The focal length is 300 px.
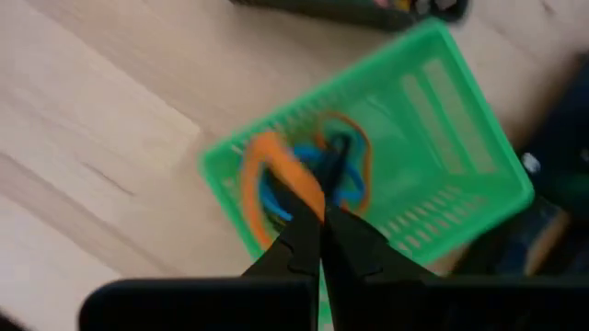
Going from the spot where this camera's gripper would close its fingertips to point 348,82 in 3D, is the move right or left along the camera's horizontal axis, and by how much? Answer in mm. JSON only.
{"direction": "right", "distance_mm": 20}

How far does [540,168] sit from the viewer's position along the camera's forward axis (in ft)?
0.655

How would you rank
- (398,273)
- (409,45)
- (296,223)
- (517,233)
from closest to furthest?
(398,273) → (296,223) → (409,45) → (517,233)

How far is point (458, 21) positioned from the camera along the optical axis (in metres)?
0.168

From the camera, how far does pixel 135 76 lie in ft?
0.684

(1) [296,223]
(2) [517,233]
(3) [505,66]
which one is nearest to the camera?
(1) [296,223]

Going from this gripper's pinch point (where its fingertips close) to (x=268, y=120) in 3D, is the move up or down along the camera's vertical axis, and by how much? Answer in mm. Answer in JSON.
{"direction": "up", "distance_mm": 41}

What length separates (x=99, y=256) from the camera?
21.1 centimetres

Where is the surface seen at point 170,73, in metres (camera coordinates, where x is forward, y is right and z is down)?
(0.210, -0.086, -0.064)

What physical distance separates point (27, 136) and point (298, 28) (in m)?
0.205

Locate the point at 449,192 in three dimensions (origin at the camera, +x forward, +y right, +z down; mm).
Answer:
(208, 109, 20)

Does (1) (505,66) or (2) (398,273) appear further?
(1) (505,66)

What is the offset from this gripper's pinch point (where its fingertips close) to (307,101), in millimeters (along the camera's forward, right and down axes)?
(48, -3, -51)

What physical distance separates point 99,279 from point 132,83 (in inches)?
5.60

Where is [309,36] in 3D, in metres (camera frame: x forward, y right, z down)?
(0.214, 0.012, -0.092)

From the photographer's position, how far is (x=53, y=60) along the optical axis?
20.5 centimetres

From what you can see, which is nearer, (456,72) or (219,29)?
(456,72)

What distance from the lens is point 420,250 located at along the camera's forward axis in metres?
0.172

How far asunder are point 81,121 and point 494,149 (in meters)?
0.267

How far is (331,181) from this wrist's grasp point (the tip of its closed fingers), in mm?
83

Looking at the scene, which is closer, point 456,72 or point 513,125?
point 456,72

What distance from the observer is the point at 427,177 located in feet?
0.721

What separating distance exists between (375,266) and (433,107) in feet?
0.537

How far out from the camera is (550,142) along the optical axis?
20.0cm

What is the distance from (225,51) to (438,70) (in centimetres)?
14.1

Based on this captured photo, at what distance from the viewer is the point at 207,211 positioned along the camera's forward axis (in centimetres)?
21.4

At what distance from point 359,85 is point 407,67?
0.036 metres
